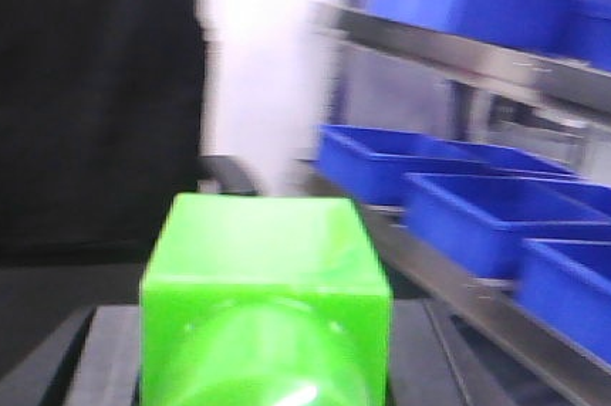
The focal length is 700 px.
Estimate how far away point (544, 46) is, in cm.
196.2
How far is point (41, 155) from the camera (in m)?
1.472
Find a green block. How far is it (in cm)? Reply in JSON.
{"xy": [267, 295], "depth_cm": 8.3}
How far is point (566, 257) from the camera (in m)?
1.504
